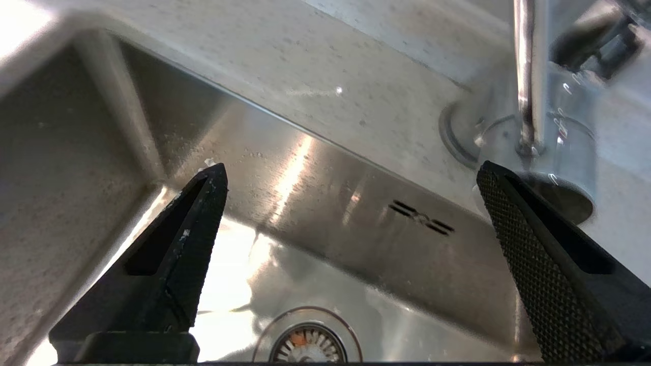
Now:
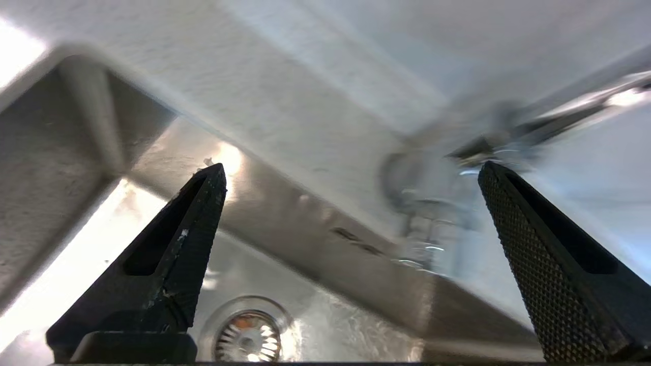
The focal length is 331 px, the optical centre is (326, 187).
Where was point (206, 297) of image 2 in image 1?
[257, 309]
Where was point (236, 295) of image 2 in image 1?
[291, 306]
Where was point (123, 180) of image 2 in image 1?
[163, 189]
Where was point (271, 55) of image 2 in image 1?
[296, 8]
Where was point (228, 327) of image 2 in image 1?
[284, 344]
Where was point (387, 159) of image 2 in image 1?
[448, 106]
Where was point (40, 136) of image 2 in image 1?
[64, 125]
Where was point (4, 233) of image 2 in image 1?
[41, 237]
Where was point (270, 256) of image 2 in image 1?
[323, 261]
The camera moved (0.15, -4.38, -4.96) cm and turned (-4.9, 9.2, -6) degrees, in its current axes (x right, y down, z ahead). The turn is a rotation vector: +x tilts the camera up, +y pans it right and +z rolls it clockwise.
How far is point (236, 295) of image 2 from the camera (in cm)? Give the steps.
Same point in image 1: (291, 306)
Lens distortion: small
Without the rotation = (291, 306) rotated by (4.9, -9.2, 6) degrees = (227, 271)
Parallax in y = 271 − 295 = -24 px
Pixels from centre = 271 − 187 = 84 px
Depth = (focal length × move down − pixels from centre × move ahead) / parallax = (331 × (-4.38) − 84 × (-4.96)) / (-24) = (-1449.78 − (-416.64)) / (-24) = -1033.14 / (-24) = 43.0 cm
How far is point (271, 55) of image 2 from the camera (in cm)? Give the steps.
Same point in image 1: (296, 8)
Lens distortion: small
Without the rotation = (296, 8) rotated by (4.9, -9.2, 6) degrees = (260, -41)
Parallax in y = -41 − 55 = -96 px
Pixels from centre = -41 − 187 = -228 px
Depth = (focal length × move down − pixels from centre × move ahead) / parallax = (331 × (-4.38) − (-228) × (-4.96)) / (-96) = (-1449.78 − 1130.88) / (-96) = -2580.66 / (-96) = 26.9 cm
